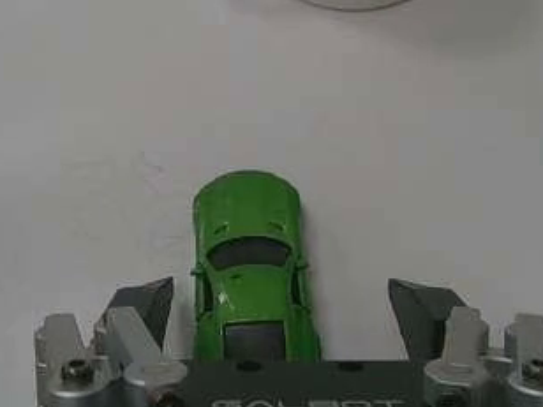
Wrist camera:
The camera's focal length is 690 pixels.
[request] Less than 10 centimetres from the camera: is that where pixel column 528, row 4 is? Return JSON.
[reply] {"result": false}
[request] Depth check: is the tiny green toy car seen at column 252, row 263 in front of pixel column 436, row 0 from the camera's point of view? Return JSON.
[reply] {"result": true}
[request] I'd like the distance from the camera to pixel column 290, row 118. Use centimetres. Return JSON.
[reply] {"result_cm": 27.4}
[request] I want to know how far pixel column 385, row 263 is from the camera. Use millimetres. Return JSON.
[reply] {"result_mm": 244}
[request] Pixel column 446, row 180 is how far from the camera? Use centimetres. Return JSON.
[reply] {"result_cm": 26.0}
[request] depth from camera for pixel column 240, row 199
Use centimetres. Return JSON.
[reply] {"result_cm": 23.3}
